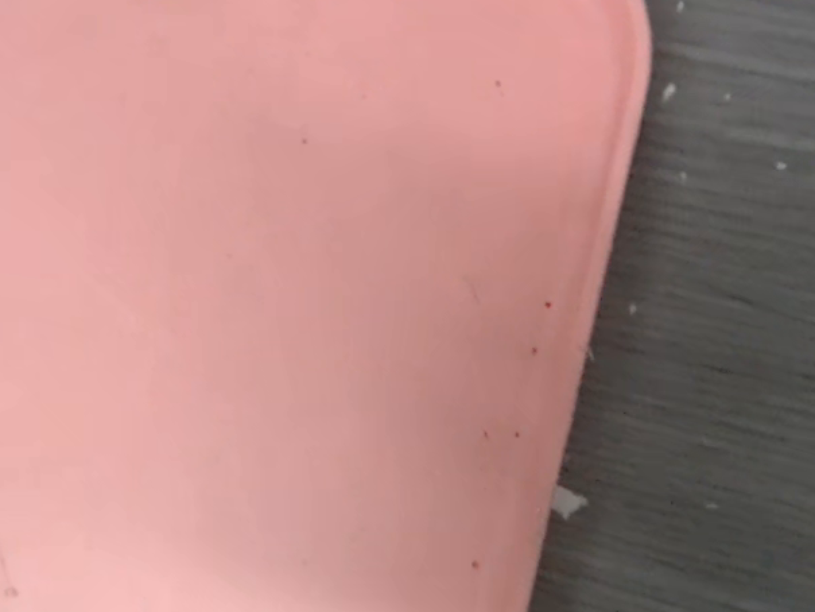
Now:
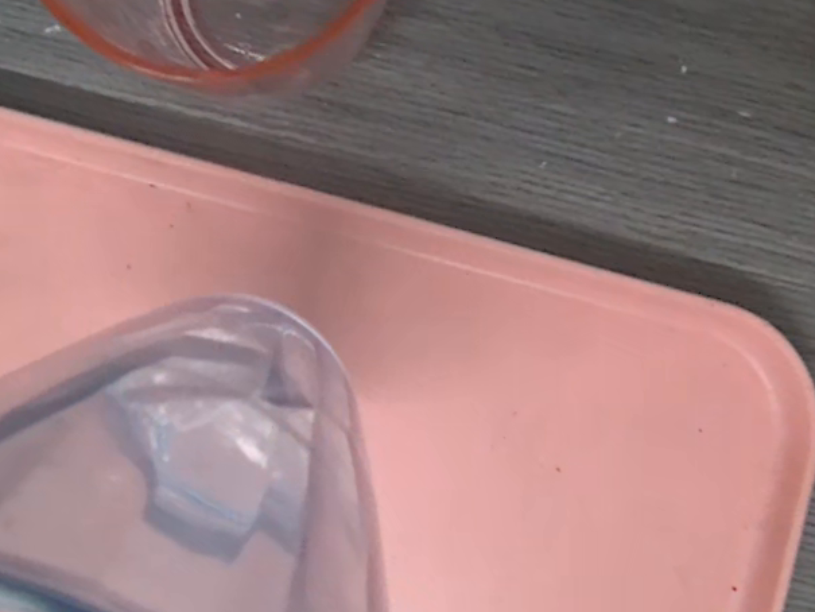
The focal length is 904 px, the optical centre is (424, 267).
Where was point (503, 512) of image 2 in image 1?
[234, 203]
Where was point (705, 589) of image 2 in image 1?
[510, 310]
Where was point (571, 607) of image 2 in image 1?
[321, 333]
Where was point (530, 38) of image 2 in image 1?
out of view
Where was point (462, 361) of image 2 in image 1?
[190, 9]
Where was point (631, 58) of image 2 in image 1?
out of view
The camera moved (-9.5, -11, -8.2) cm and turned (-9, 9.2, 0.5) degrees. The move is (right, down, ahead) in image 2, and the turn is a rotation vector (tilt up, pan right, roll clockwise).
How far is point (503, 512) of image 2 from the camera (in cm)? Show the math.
In image 1: (234, 203)
Lens distortion: small, but non-square pixels can throw off triangulation
Estimated depth: about 26.6 cm
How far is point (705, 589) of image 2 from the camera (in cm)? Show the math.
In image 1: (510, 310)
Lens distortion: small, but non-square pixels can throw off triangulation
Estimated depth: about 26.7 cm
